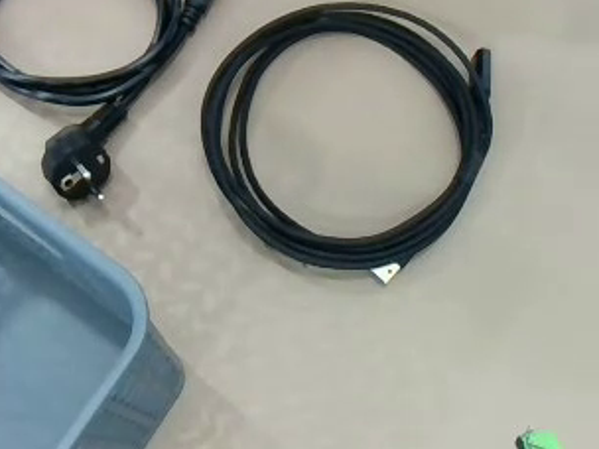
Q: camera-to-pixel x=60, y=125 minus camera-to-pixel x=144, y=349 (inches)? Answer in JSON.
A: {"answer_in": 6.6}
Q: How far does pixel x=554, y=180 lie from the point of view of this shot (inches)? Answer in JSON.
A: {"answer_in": 16.0}
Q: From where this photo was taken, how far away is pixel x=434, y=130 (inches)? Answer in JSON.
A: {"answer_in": 16.5}
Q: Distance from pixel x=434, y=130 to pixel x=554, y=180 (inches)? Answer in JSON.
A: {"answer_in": 3.1}
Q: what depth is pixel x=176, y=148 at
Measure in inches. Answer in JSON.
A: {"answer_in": 16.6}
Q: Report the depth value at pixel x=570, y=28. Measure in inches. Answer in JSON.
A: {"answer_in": 17.5}
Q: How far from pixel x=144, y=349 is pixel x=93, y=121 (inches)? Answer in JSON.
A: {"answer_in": 7.8}
